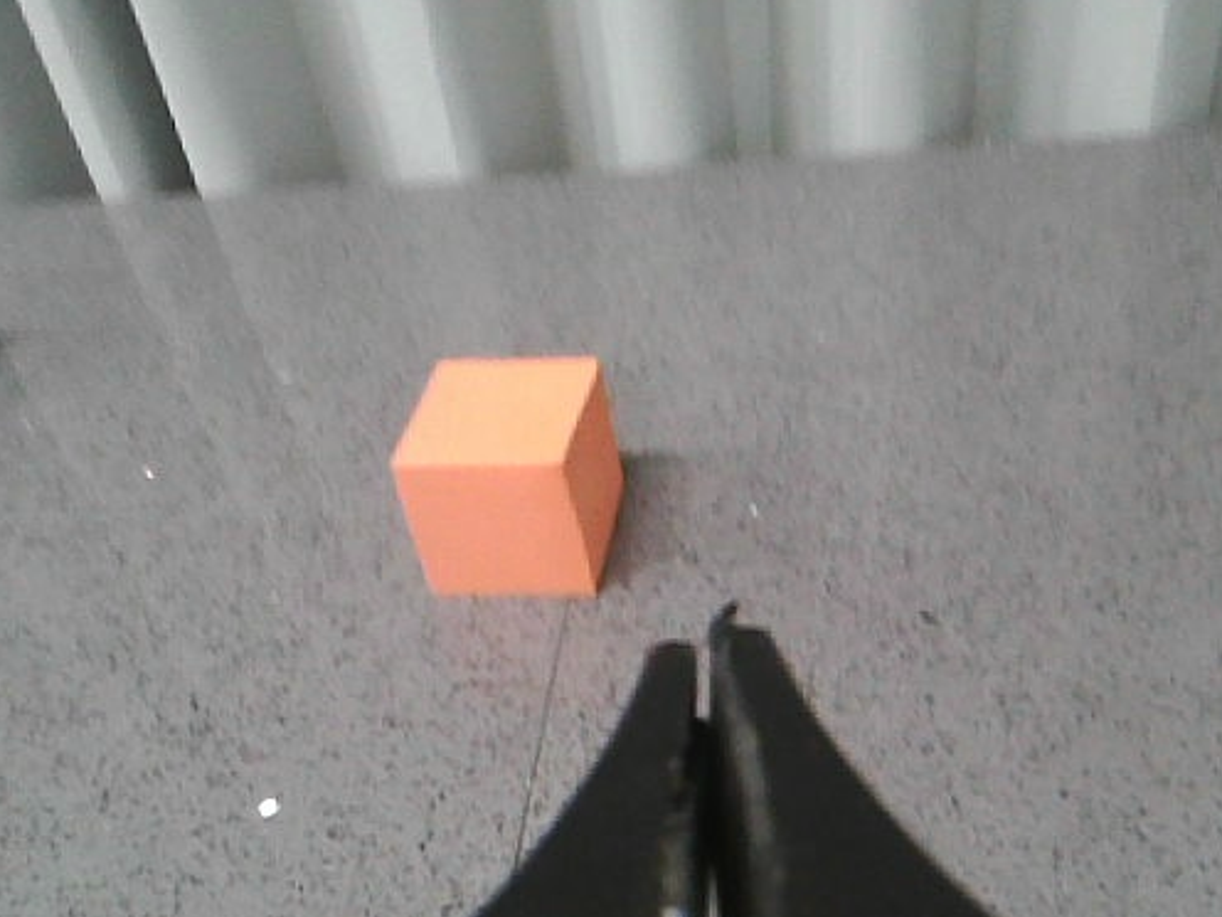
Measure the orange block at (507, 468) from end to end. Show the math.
Real size ≈ 8.3 cm
Opposite edges: (507, 361), (507, 592)
Size in the image = 592 - 361 = 231 px
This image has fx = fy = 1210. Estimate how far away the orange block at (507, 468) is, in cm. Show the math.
Depth = focal length × real size / size in the image = 1210 × 8.3 / 231 = 43.5 cm
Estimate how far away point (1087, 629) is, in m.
0.398
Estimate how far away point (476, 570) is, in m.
0.428
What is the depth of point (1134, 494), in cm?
44.7
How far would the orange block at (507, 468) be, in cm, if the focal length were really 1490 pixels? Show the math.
Depth = focal length × real size / size in the image = 1490 × 8.3 / 231 = 53.5 cm
